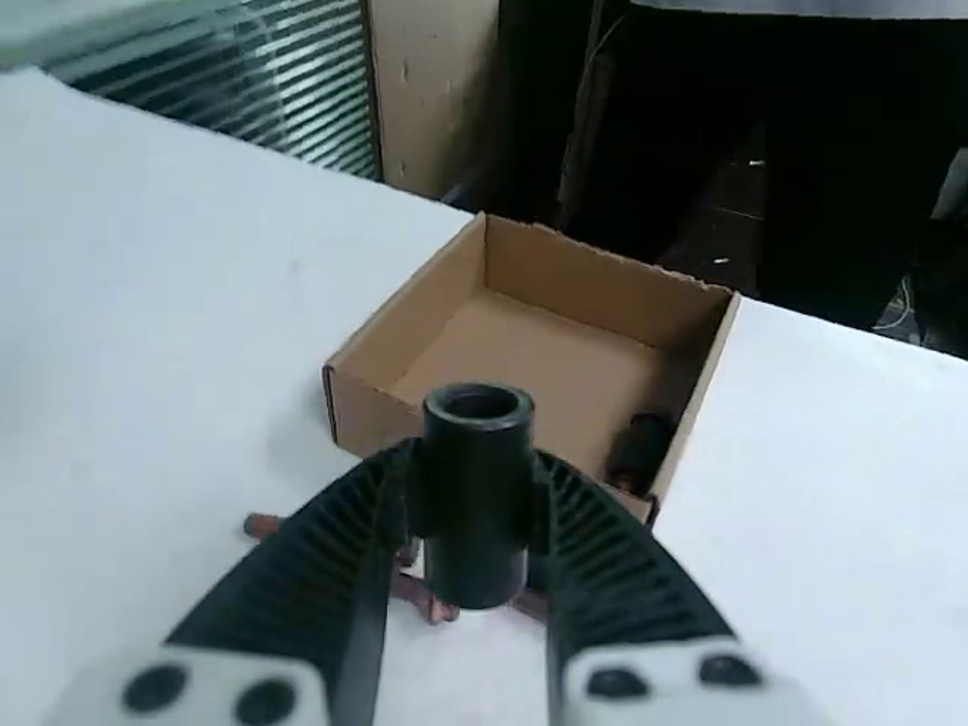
Question: Along its longest axis, how long is the black sleeve? (in meters) Use a full sentence.
Answer: Measured along its longest side, the black sleeve is about 0.045 m.

Question: Give me the width of the black sleeve, please. (in meters) Use a full sentence.
Answer: The width across the black sleeve works out to 0.026 m.

Question: Report the depth value at the box. (in meters) Use a full sentence.
Answer: In this image, the depth of the box is roughly 0.357 m.

Question: Could you estimate how far the black sleeve is from the camera? (in meters) Use a full sentence.
Answer: The camera sees the black sleeve at a depth of 0.123 m.

Question: Give me the direct distance from the black sleeve at pixel (477, 484) to the box at pixel (395, 377). (in meters) Use a full sentence.
Answer: From the black sleeve to the box it is 0.239 m.

